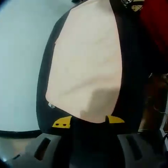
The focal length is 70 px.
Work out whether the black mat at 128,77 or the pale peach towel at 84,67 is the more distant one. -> The farther one is the pale peach towel.
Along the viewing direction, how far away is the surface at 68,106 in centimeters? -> Roughly 22.8 centimeters.
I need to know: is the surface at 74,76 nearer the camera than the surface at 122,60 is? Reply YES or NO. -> NO
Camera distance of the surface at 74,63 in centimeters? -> Roughly 23.3 centimeters.
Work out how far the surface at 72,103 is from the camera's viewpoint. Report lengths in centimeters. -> Roughly 21.7 centimeters.
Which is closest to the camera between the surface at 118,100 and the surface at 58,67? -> The surface at 118,100 is nearer the lens.
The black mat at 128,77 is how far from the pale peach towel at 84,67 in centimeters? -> Roughly 12.0 centimeters.
